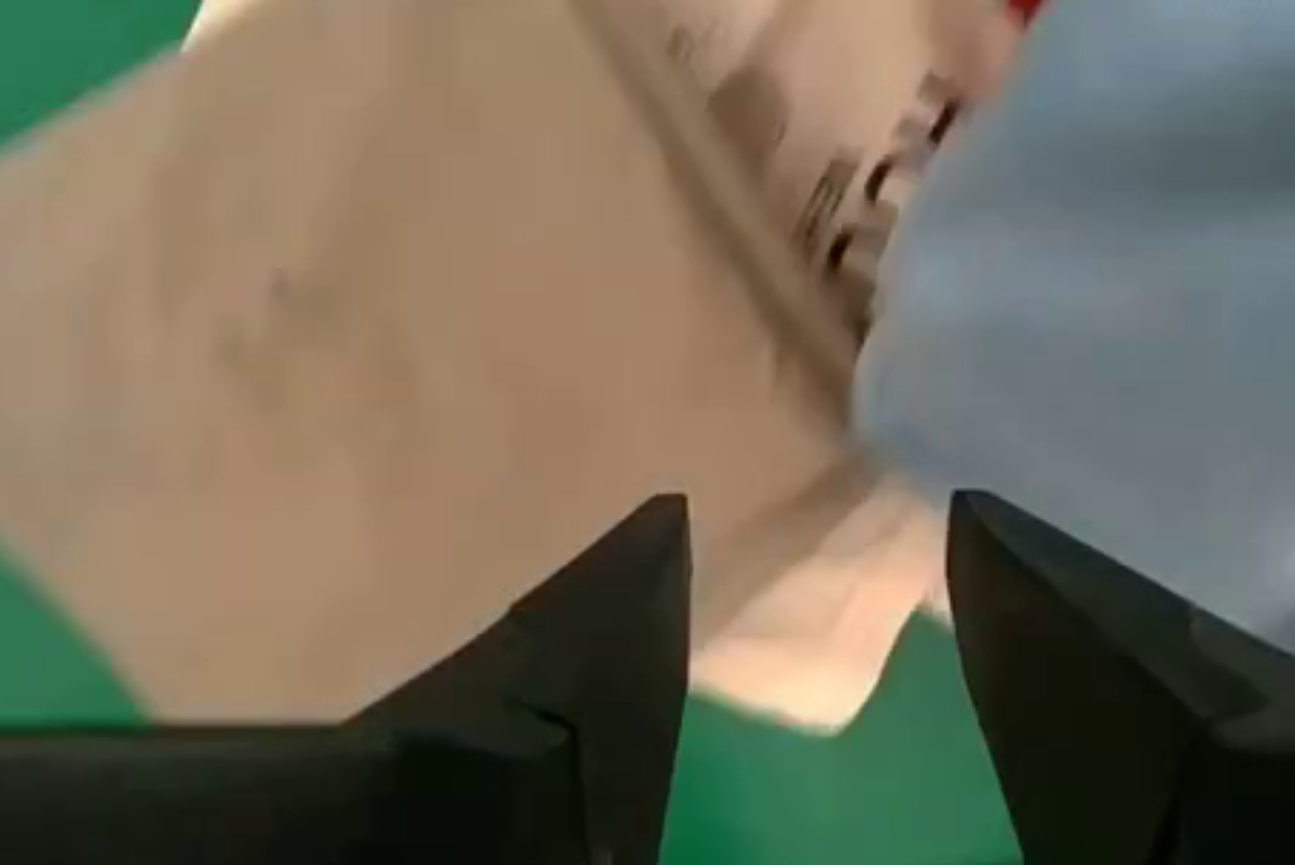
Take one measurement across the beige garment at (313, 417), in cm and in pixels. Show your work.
Real size: about 27.4 cm
Endpoints: (34, 579), (738, 172)
Size in pixels = sqrt((738 - 34)^2 + (579 - 172)^2) = 813 px
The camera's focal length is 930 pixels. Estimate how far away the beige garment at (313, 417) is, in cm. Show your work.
Distance from the camera = focal length * real size / size in pixels = 930 * 27.4 / 813 = 31.3 cm
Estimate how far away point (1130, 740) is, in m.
0.07
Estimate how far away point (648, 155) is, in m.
0.31
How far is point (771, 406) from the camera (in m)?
0.32
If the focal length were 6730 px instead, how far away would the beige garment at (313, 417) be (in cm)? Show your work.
Distance from the camera = focal length * real size / size in pixels = 6730 * 27.4 / 813 = 226.8 cm
